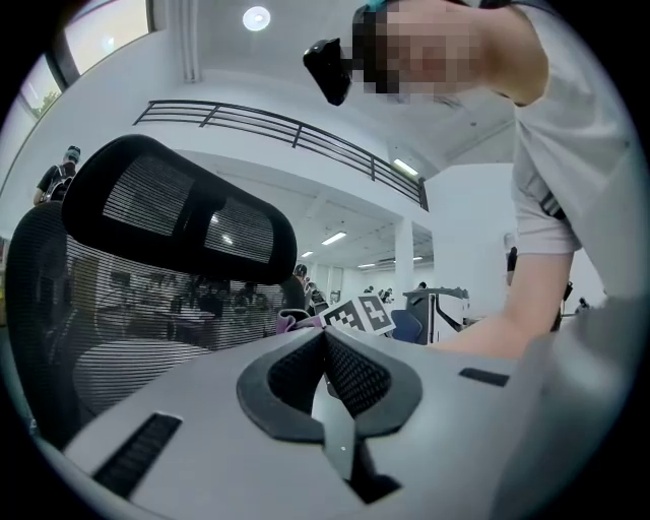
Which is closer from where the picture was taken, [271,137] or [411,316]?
[411,316]

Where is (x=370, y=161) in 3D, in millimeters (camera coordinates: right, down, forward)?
(785, -1684, 2356)

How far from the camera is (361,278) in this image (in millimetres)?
5263

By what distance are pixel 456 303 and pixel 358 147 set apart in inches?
106.40

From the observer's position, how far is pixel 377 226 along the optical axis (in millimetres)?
3157

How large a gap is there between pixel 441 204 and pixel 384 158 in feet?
4.679

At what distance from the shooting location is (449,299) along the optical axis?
120.3 cm

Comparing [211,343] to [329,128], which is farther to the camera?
[329,128]

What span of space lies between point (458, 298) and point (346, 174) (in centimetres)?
196.7

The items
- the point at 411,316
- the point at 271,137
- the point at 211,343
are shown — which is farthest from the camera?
the point at 271,137

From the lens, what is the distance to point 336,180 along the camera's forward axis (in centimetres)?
184.5

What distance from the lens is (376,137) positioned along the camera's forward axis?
8.651ft

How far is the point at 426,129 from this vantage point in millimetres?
2647

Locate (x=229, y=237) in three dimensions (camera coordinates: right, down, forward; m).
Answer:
(-0.145, -0.032, 0.208)

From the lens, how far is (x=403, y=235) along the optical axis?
2256 mm

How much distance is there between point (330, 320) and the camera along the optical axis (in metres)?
0.208

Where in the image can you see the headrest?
[172, 208]

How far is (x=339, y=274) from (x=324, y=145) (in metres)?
3.887
